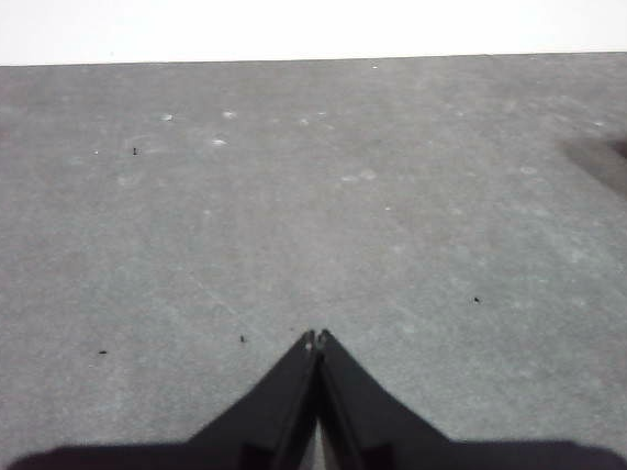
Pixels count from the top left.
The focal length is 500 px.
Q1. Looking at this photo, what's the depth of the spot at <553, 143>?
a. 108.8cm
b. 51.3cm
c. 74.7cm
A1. b

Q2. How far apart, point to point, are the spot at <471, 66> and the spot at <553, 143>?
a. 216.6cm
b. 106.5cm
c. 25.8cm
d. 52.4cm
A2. c

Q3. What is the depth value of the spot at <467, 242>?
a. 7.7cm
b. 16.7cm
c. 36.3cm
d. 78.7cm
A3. c

